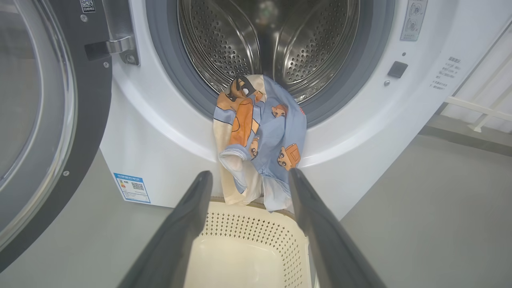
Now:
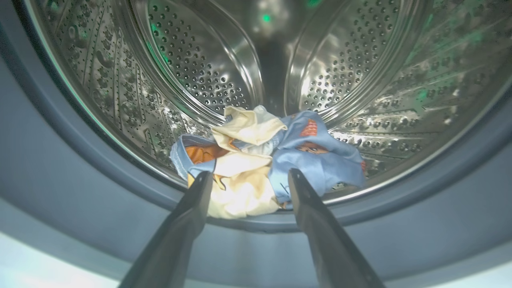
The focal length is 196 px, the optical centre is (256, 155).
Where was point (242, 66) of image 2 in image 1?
[247, 44]
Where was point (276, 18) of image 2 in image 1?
[270, 14]
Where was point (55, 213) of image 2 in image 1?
[183, 74]
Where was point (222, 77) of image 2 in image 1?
[233, 50]
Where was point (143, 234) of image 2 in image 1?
[204, 96]
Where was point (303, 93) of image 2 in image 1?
[286, 66]
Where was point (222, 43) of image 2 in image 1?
[236, 28]
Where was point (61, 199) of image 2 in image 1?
[183, 71]
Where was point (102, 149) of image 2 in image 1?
[188, 64]
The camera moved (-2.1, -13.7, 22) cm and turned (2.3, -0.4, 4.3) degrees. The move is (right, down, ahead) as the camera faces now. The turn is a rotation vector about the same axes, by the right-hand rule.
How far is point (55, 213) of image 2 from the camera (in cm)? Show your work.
Same point in image 1: (183, 74)
Lens distortion: too large to triangulate
Depth by eye ≈ 9.3 cm
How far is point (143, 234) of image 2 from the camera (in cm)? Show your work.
Same point in image 1: (204, 96)
Lens distortion: small
Without the rotation = (204, 96) rotated by (-2.3, 0.4, -4.3) degrees = (202, 109)
Disparity in y = 109 - 234 = -125 px
Pixels from centre = 109 - 155 = -46 px
Depth = (focal length · move down - pixels from centre · move ahead) / disparity = (196 · (-13.7) - (-46) · 22) / (-125) = (-2685.2 - (-1012)) / (-125) = -1673.2 / (-125) = 13.4 cm
